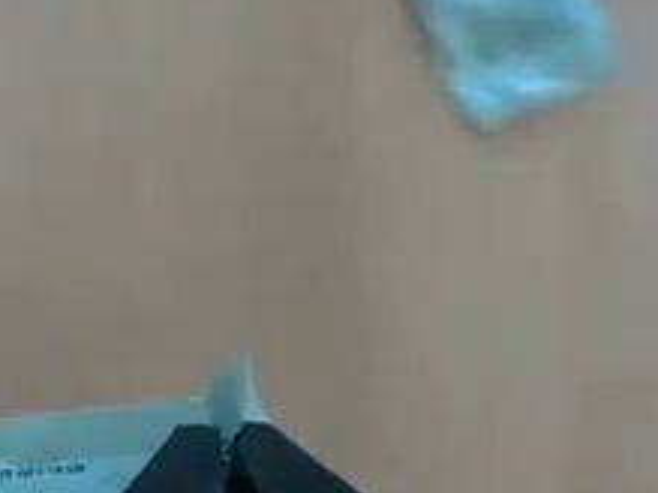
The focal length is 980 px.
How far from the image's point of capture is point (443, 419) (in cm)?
20.9

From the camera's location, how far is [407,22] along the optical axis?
210 mm

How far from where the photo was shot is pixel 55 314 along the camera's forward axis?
186mm

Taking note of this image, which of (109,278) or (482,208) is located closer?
(109,278)

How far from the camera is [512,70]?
214mm

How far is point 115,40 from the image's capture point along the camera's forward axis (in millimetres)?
193

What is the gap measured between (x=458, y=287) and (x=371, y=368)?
0.025 metres

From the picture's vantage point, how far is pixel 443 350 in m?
0.209

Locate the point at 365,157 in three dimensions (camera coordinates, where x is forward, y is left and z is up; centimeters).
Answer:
(20.6, -0.6, 1.8)

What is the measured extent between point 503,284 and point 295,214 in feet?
0.150

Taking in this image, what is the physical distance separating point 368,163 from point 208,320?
0.150 ft

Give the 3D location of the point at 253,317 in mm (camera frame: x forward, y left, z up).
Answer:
(198, 16, -14)

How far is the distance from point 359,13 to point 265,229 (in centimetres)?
4.8

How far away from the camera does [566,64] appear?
218 mm

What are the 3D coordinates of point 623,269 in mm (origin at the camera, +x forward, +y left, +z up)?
(222, -59, -5)

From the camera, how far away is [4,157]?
0.185 metres

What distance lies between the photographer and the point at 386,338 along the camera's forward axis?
8.10 inches

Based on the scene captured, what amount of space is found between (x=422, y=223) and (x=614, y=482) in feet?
0.223

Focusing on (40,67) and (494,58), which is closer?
(40,67)

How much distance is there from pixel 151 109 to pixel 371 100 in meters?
0.045
